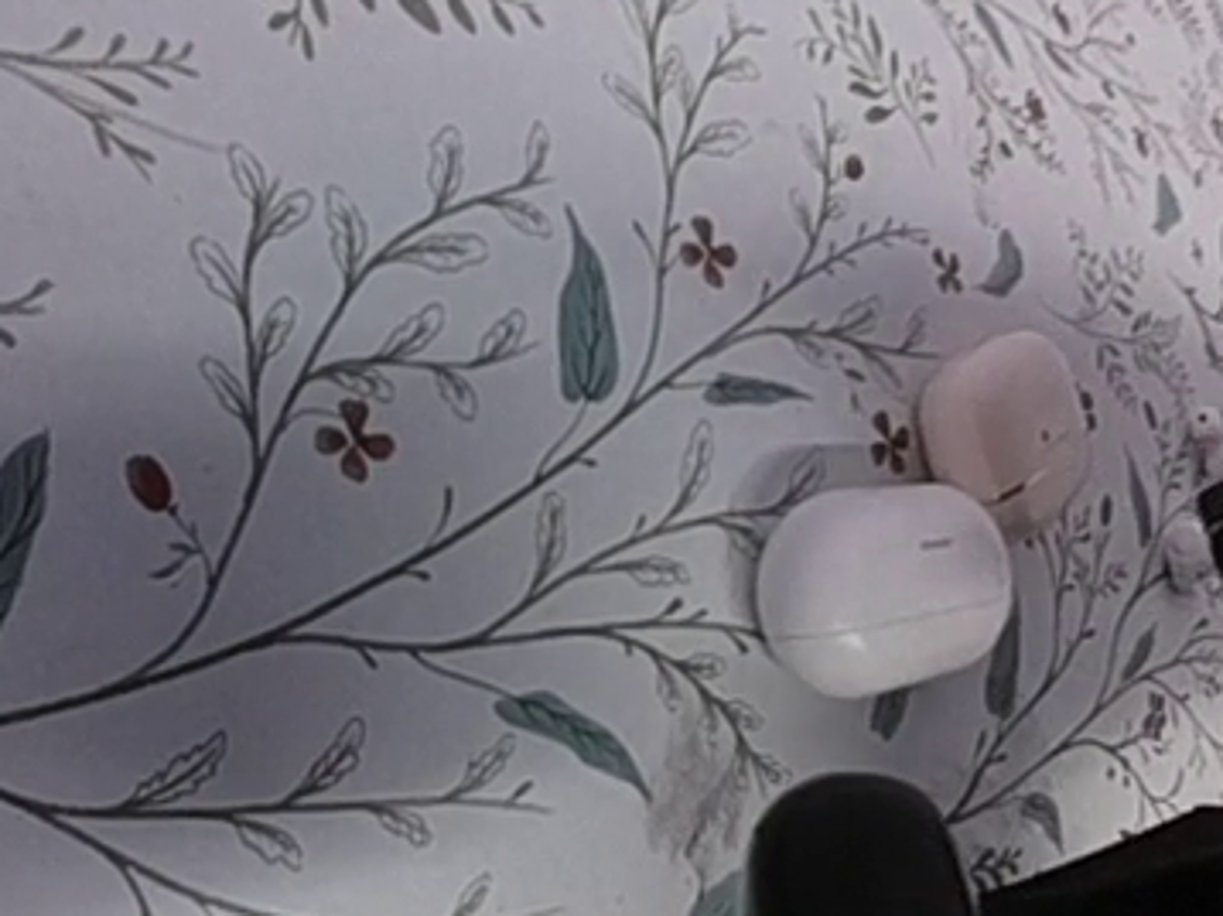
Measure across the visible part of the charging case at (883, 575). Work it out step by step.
Real size ≈ 3.7 cm
Endpoints: (877, 491), (892, 689)
Size in pixels = sqrt((892 - 877)^2 + (689 - 491)^2) = 199 px
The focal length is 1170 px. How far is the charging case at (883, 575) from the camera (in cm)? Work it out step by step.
Distance = focal length * real size / size in pixels = 1170 * 3.7 / 199 = 21.8 cm
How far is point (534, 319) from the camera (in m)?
0.20
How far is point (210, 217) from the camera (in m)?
0.16
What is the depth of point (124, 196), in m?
0.15
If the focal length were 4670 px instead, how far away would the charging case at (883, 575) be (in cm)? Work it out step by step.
Distance = focal length * real size / size in pixels = 4670 * 3.7 / 199 = 86.8 cm
